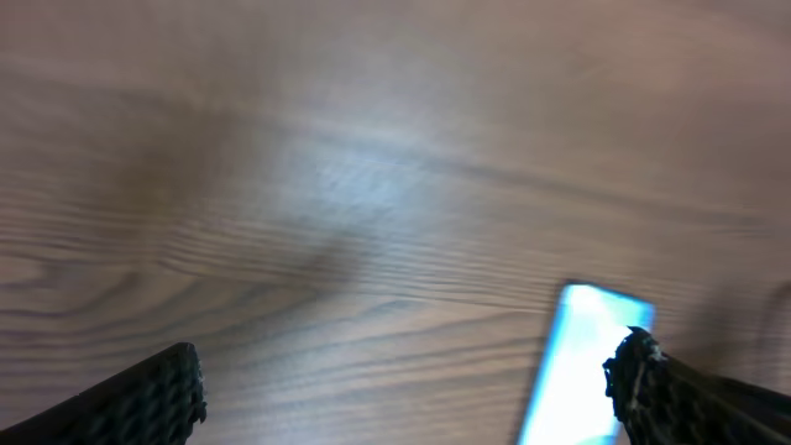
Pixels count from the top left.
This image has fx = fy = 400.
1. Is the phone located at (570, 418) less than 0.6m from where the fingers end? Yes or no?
yes
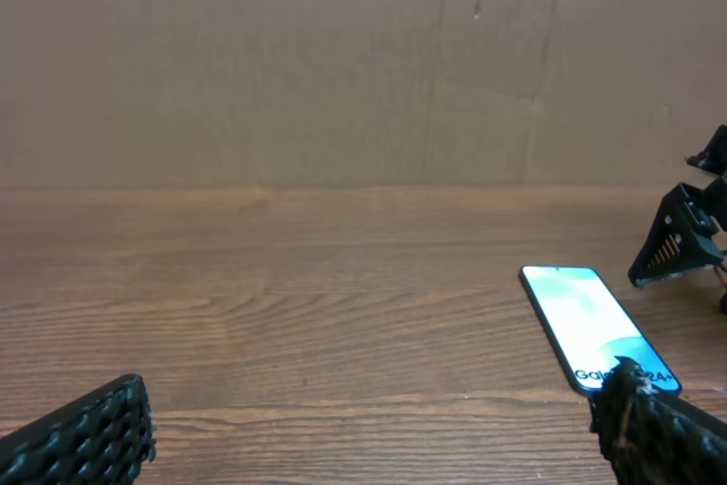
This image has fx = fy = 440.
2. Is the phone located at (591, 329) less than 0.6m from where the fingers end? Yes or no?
yes
